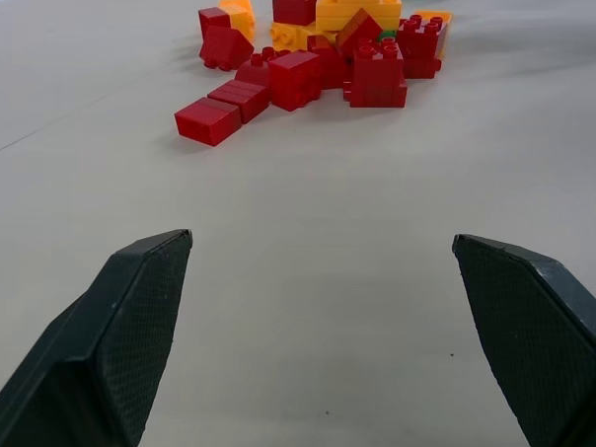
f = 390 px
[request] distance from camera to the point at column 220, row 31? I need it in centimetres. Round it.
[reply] About 31 cm.
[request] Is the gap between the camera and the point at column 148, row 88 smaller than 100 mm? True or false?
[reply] False.
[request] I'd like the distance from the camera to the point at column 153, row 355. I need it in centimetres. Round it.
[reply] About 7 cm.
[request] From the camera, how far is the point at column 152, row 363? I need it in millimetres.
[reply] About 74 mm.
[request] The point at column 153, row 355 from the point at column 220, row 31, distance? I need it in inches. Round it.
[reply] About 12 in.
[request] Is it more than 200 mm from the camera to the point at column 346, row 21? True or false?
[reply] True.
